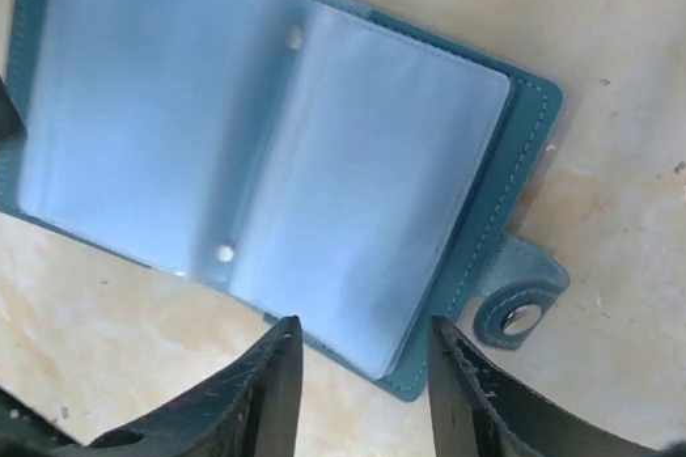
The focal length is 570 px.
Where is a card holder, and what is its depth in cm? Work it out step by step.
Location: (280, 147)
Endpoints: (11, 47), (503, 251)
Size in pixels = sqrt((503 - 11)^2 + (251 - 47)^2) = 533 px
Actual size ≈ 14.7 cm
Depth = focal length * actual size / size in pixels = 570 * 14.7 / 533 = 15.7 cm
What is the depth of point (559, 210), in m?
0.154
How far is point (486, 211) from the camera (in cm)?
15.3
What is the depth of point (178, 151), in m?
0.165
